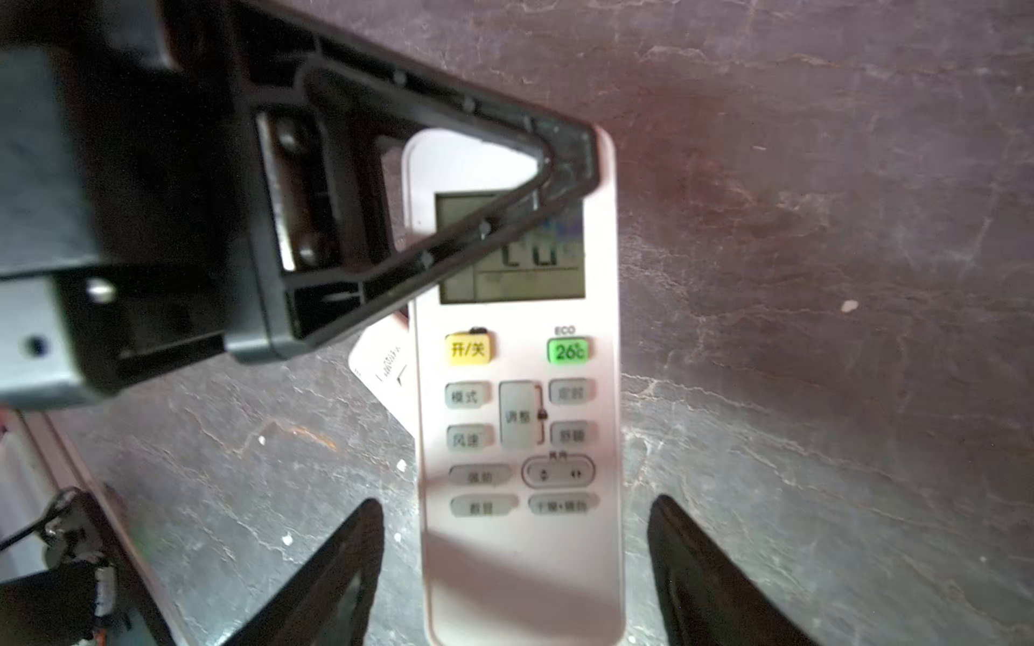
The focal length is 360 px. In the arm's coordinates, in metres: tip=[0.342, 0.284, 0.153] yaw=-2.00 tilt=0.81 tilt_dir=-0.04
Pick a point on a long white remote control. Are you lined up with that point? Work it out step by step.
Long white remote control: pixel (515, 326)
Where the gripper would land if lowered straight down: (506, 521)
Offset right in the picture ≈ 0.007 m
Offset up in the picture ≈ 0.045 m
Picture right, in the arm's axes = (cos(yaw), sin(yaw)) = (cos(-2.00), sin(-2.00)) = (-0.416, -0.909)
Picture up, in the arm's axes = (-sin(yaw), cos(yaw)) = (0.909, -0.416)
Move = offset right × picture right + offset up × picture up = 0.007 × (-0.416, -0.909) + 0.045 × (0.909, -0.416) = (0.038, -0.025) m
Goal = tip + move = (0.342, 0.284) + (0.038, -0.025) = (0.380, 0.259) m
Length of the move = √(0.038² + (-0.025)²) = 0.045 m
Lined up (within 0.02 m)? 0.045 ≥ 0.02, so no
